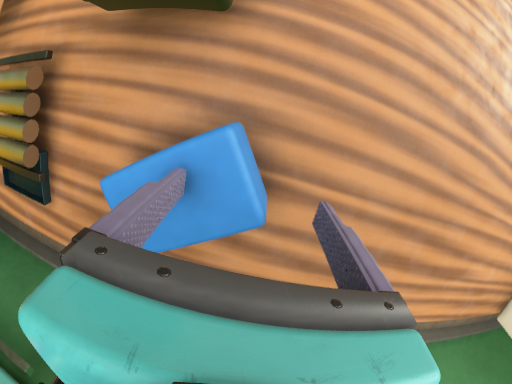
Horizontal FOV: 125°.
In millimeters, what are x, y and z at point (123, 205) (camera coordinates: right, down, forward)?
(-73, 7, 116)

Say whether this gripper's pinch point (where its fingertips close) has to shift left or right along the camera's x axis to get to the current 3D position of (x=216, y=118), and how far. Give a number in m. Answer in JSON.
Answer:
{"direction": "left", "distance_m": 0.042}

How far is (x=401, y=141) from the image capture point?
256 millimetres

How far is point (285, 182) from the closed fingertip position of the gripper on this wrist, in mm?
86

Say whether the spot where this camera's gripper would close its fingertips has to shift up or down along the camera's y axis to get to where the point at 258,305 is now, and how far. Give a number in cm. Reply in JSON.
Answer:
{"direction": "down", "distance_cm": 2.9}

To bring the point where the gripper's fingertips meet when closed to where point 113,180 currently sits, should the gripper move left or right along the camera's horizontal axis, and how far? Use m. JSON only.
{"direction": "left", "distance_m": 0.140}

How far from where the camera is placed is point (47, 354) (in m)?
0.033

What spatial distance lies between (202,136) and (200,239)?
0.327ft

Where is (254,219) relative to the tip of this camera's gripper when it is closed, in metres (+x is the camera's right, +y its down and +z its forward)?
(0.003, 0.020, 0.005)

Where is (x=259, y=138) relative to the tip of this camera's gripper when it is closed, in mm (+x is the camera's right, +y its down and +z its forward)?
(8, -67, 59)

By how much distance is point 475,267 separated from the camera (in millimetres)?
321

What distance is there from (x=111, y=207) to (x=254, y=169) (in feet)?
0.524

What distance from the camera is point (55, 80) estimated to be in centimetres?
24.4

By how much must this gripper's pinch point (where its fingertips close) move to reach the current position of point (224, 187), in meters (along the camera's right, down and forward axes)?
(-0.024, -0.009, -0.004)

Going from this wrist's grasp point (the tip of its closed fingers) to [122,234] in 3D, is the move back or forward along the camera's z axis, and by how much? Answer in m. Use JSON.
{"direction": "back", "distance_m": 0.111}

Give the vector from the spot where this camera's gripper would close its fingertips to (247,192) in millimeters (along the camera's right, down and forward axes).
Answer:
(-3, -5, -3)

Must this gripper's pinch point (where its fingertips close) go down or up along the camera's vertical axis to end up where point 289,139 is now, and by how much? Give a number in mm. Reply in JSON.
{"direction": "up", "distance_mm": 66}

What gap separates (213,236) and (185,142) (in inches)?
3.64

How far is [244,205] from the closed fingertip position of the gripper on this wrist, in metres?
0.009

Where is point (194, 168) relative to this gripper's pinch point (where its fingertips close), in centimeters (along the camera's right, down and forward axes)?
(-5.0, -2.6, -0.9)
